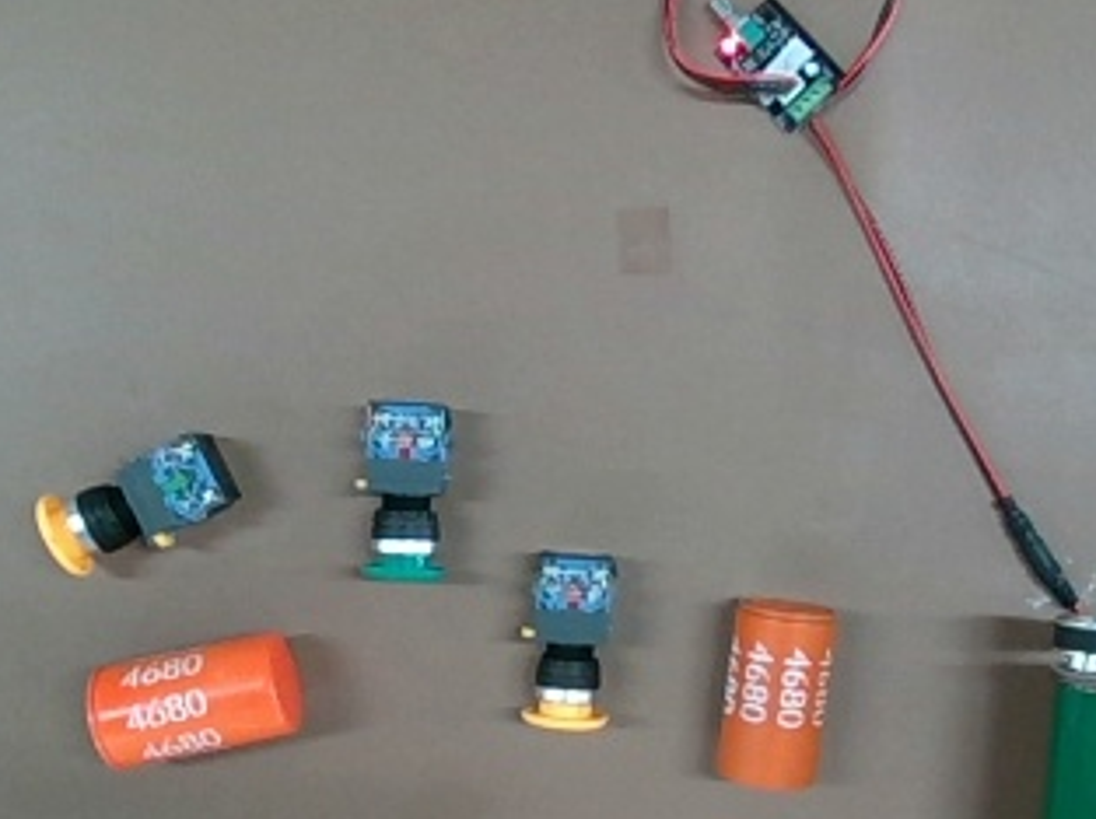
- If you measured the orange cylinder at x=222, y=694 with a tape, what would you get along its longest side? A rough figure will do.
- Around 9 cm long.
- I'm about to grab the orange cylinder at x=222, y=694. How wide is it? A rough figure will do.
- I'd put it at 5 cm.
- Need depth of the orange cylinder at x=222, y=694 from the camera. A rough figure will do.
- It's about 58 cm away.
